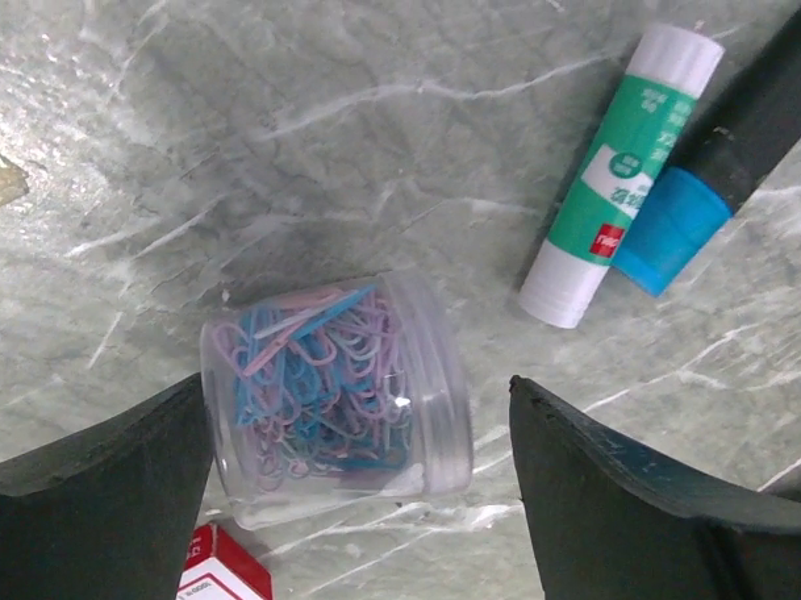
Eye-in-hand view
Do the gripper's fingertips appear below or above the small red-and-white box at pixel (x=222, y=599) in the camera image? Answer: above
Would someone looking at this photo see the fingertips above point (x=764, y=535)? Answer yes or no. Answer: yes
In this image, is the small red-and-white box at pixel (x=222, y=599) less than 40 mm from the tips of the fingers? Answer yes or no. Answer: no
